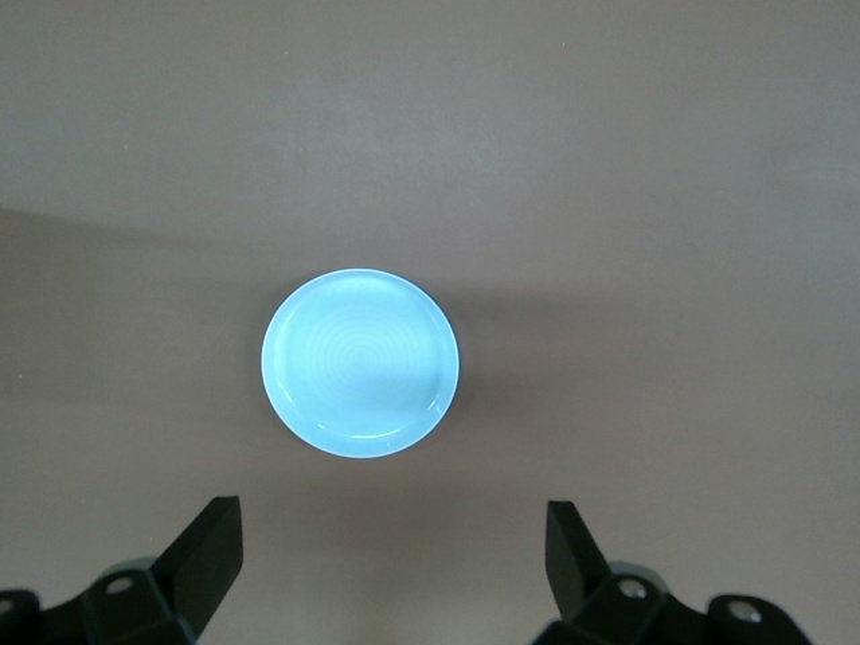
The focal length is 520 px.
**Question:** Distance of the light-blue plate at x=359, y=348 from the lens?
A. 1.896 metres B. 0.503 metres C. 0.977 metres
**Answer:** B

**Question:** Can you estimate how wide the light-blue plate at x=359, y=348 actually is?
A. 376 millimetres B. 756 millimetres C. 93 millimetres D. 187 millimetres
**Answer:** D

